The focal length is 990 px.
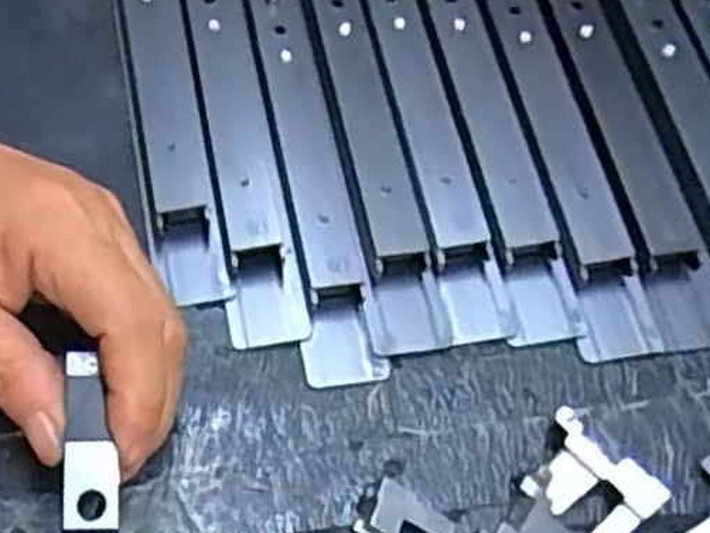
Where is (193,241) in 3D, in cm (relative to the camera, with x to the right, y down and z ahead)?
(-5.5, -0.8, 32.9)

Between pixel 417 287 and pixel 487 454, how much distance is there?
0.183ft

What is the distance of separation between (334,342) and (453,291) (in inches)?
1.68

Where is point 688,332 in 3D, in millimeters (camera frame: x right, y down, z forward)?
(101, 21, 332)

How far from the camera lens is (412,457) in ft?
0.99

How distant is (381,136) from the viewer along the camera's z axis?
1.115 ft

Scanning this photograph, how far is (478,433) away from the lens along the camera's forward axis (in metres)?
0.31

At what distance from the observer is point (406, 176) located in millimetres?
333

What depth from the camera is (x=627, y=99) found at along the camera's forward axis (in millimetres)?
362

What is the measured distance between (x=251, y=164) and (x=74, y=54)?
83 millimetres

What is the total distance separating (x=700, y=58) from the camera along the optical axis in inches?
14.72

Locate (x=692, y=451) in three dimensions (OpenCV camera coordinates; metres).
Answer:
(0.099, 0.056, 0.319)

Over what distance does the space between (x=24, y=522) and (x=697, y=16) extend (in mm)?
291

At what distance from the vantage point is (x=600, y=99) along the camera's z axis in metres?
0.36

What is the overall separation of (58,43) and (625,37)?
0.20 metres

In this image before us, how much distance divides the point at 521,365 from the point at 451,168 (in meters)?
0.07

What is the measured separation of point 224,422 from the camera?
29.7 cm

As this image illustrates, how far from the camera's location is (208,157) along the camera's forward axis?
0.33 meters
